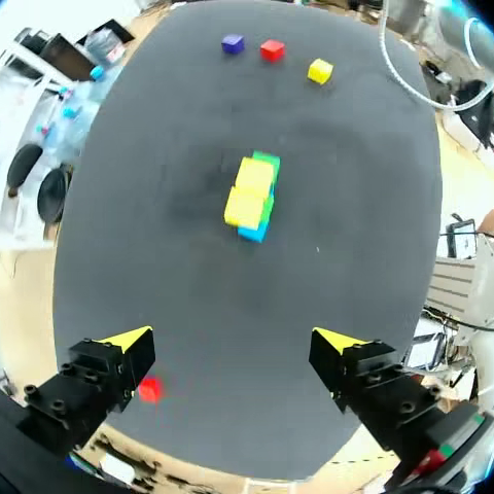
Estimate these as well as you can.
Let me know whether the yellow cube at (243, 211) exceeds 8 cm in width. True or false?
false
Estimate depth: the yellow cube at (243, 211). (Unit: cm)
Maybe 19.6 cm.
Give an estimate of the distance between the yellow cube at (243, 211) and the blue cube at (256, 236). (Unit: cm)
Somewhere around 6.3 cm.
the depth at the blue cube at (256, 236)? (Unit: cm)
Depth: 25.4 cm.
